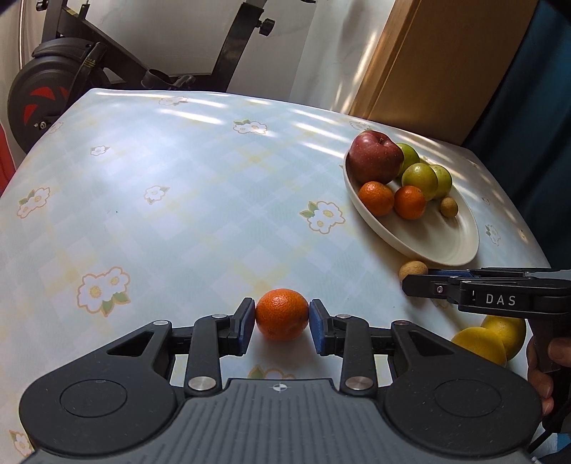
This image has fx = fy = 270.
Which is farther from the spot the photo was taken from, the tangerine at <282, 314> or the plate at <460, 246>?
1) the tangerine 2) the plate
2)
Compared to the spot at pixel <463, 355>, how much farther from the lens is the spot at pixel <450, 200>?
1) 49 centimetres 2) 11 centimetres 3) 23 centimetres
3)
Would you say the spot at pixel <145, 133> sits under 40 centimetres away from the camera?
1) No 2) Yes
2)
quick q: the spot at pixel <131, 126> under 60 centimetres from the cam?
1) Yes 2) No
1)
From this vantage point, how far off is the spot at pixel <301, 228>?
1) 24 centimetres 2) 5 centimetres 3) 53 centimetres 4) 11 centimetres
1)
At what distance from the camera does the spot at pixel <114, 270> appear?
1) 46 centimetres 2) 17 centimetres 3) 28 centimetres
2)
